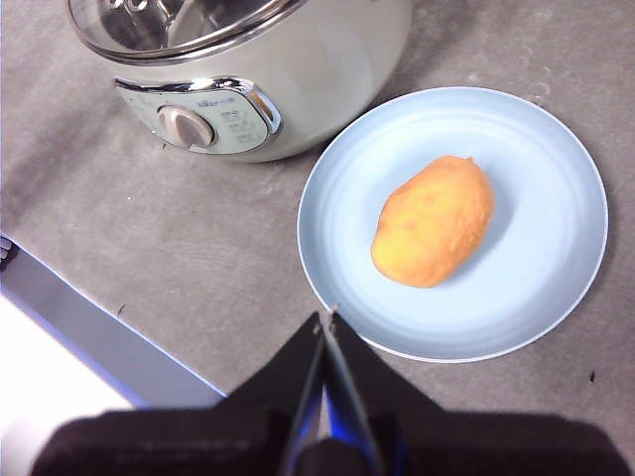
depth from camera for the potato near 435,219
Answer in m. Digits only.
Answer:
0.266
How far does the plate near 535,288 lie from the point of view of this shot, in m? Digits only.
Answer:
0.286
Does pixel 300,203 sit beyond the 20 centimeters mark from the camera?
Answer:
Yes.
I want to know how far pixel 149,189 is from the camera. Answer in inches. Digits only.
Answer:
16.5
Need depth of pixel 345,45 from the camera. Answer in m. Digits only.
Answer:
0.295
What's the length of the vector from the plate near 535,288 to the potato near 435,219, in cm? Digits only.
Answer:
8.3
